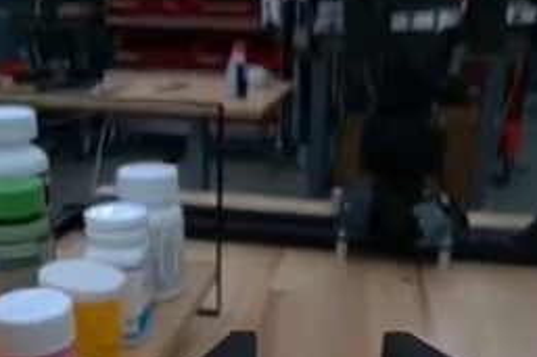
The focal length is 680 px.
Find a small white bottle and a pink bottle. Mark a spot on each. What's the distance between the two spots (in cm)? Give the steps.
Small white bottle: at (145, 180), depth ≈ 46.9 cm
Pink bottle: at (28, 316), depth ≈ 29.8 cm
Gap in the image plane ≈ 8.0 cm
Depth gap = 46.9 - 29.8 = 17.1 cm
Straight-line distance = √(gap in the image plane² + depth gap²) = √(8.0² + 17.1²) = 18.9 cm
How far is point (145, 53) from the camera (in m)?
3.248
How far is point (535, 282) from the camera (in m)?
0.673
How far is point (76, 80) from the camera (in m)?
2.241
